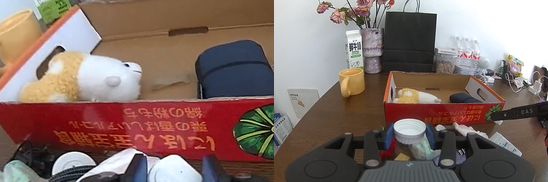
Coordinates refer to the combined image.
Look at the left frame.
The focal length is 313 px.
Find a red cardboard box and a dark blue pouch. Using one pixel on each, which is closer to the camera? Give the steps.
Red cardboard box: at (157, 125), depth ~ 23.3 cm
Dark blue pouch: at (237, 74), depth ~ 26.6 cm
Compare the depths: 23.3 < 26.6
Answer: red cardboard box
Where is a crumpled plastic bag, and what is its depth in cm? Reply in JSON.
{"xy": [6, 177], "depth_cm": 21.5}
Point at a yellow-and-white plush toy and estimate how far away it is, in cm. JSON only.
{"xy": [86, 79], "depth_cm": 32.0}
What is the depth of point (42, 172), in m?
0.273
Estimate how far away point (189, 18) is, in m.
0.423
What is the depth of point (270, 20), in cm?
39.1
